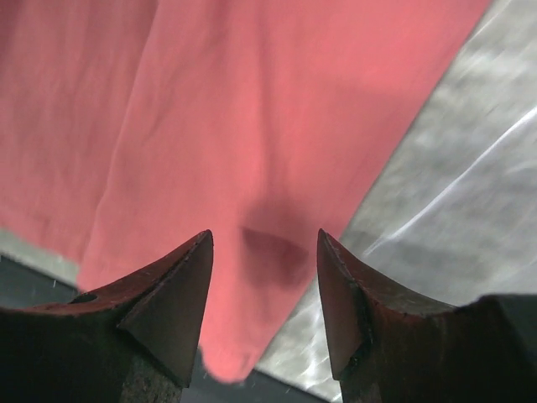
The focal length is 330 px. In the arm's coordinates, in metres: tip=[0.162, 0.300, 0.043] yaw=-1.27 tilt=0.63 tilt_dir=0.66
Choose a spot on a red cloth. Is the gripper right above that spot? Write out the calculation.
Red cloth: at (250, 117)
Where the gripper would land: (281, 216)
Error right in the image ≈ -0.016 m
Error up in the image ≈ 0.052 m
Image right, in the arm's axes = (cos(yaw), sin(yaw)) = (cos(-1.27), sin(-1.27)) = (0.296, -0.955)
Image up, in the arm's axes = (-sin(yaw), cos(yaw)) = (0.955, 0.296)
Move = error right × image right + error up × image up = -0.016 × (0.296, -0.955) + 0.052 × (0.955, 0.296) = (0.045, 0.031) m
Goal = tip + move = (0.162, 0.300) + (0.045, 0.031) = (0.207, 0.331) m
Distance to move = √(0.045² + 0.031²) = 0.055 m
Lined up (within 0.02 m)? 0.055 ≥ 0.02, so no
